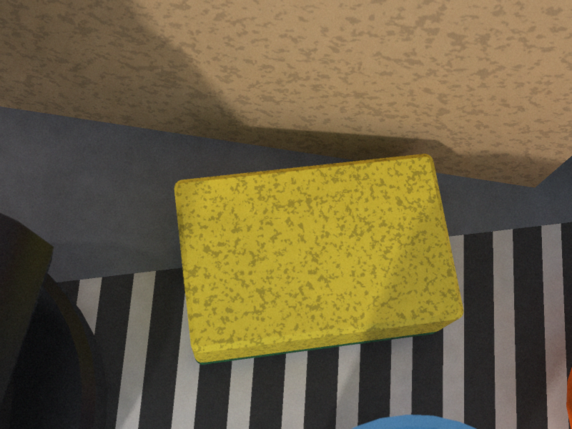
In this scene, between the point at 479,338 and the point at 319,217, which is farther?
the point at 479,338

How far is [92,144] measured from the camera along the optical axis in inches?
13.04

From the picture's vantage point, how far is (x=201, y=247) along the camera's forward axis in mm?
281

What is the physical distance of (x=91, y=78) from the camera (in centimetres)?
29.5

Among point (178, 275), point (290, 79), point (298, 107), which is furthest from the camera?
point (178, 275)

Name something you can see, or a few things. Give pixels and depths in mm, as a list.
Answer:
- sponge (314,257): 283 mm

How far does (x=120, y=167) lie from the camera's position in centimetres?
32.9

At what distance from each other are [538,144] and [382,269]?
7.7 centimetres

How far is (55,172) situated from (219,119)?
7.2 centimetres

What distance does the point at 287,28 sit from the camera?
0.797 ft

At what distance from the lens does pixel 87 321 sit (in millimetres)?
311

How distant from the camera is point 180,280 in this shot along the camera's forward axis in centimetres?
31.8

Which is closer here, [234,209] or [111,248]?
[234,209]

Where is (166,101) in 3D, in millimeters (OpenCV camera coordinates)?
(-46, -43, 306)

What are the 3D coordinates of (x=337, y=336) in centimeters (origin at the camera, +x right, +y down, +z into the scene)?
(1.8, 4.3, 28.2)

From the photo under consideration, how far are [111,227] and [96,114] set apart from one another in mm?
47

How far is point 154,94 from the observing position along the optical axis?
302 mm

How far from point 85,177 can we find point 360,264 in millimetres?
122
